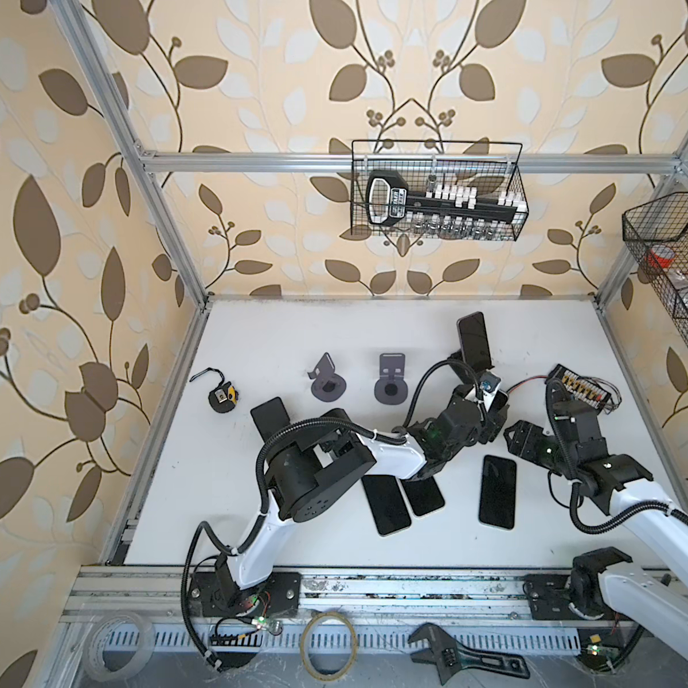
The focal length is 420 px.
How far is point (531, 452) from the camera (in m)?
0.760
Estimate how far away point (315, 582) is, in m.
0.769
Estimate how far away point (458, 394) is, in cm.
84.2
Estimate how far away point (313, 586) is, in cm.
76.7
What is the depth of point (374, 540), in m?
0.827
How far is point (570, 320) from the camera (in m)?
1.197
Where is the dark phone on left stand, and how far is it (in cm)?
(383, 491), 86.7 cm
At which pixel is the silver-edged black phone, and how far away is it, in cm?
(425, 496), 85.5 cm
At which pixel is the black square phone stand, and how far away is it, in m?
(270, 416), 0.881 m
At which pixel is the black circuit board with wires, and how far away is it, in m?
(599, 391), 1.012 m
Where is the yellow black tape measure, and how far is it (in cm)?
(227, 395), 98.8 cm
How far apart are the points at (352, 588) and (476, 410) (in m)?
0.394
